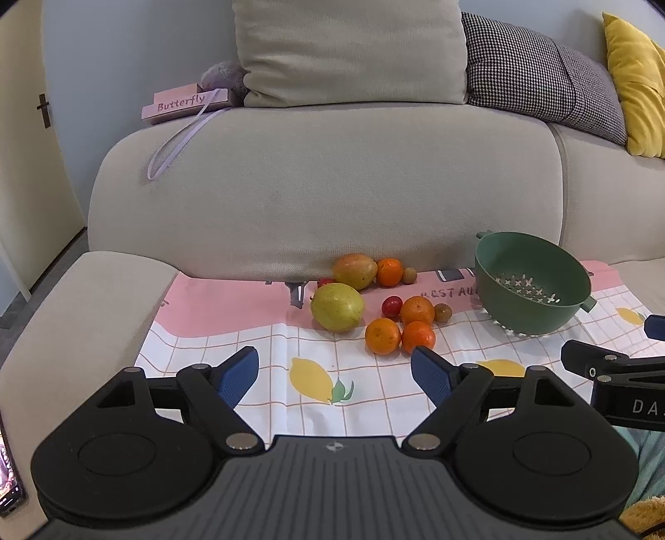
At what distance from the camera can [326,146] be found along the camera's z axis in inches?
17.10

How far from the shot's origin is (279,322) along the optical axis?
403 mm

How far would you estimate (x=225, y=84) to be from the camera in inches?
17.70

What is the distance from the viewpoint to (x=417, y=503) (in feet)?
0.130

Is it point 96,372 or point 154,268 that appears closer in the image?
point 96,372

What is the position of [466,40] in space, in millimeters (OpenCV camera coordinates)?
(255, -455, 417)

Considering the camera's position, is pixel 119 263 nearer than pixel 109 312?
No

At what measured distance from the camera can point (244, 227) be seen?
46.7 centimetres

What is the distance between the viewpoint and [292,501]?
4.1 cm

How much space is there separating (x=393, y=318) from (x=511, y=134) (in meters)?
0.383

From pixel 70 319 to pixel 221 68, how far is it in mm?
479

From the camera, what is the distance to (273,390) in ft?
1.033

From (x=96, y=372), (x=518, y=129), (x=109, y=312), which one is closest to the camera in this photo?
(x=96, y=372)

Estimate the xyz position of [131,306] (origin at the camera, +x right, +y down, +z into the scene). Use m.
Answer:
(-0.295, 0.040, 0.380)

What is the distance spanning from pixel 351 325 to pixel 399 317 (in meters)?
0.072

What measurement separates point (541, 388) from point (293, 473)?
8.1 centimetres

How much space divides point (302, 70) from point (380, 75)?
0.123m

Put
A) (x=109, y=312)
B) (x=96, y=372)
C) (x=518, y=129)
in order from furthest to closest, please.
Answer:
1. (x=518, y=129)
2. (x=109, y=312)
3. (x=96, y=372)

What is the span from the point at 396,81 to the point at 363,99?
65 mm

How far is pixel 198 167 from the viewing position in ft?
1.426

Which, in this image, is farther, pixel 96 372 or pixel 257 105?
pixel 257 105

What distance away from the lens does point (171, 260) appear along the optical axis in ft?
1.597

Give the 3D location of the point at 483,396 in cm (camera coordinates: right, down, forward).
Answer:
(4.4, 3.5, 7.9)
